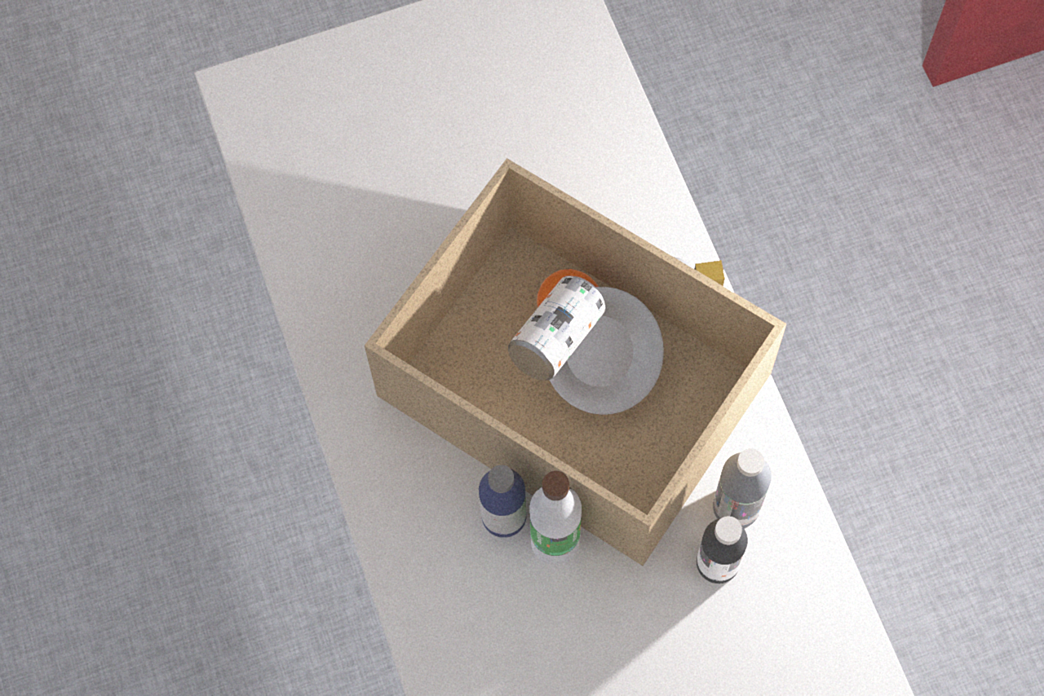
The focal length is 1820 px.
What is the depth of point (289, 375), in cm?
314.3
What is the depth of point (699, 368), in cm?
230.8
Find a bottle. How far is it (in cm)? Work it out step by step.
Pixel: (742, 486)
Edge pixels: (719, 478), (766, 493)
Apparent size = √((766 - 719)² + (493 - 478)²) = 49 px
Actual size ≈ 5.7 cm
Distance = focal length · actual size / apparent size = 1820 · 5.7 / 49 = 211.7 cm
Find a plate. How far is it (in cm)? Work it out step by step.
Pixel: (613, 358)
Edge pixels: (587, 412), (641, 303)
Apparent size = √((641 - 587)² + (412 - 303)²) = 122 px
Actual size ≈ 15.3 cm
Distance = focal length · actual size / apparent size = 1820 · 15.3 / 122 = 228.2 cm
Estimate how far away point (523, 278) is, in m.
2.359
